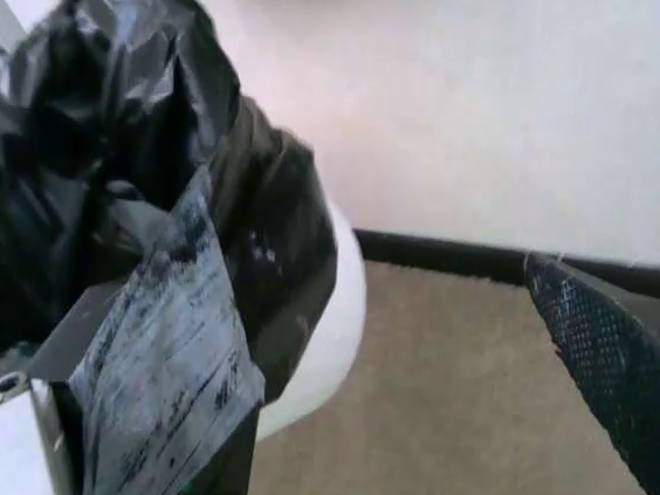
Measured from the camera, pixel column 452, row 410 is 50.4 cm away.
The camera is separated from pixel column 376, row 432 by 51.4 cm.
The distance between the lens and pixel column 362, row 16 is 39.7 cm.
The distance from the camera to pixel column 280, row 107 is 51.4 cm.
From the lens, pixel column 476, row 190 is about 49.1 cm away.
